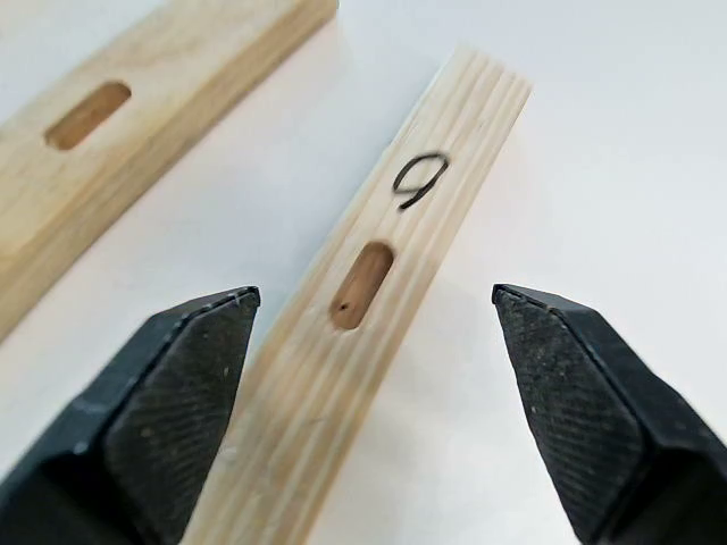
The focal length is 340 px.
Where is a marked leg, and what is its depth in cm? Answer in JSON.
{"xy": [456, 125], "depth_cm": 13.9}
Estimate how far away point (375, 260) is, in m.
0.12
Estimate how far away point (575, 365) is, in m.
0.06
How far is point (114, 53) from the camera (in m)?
0.13
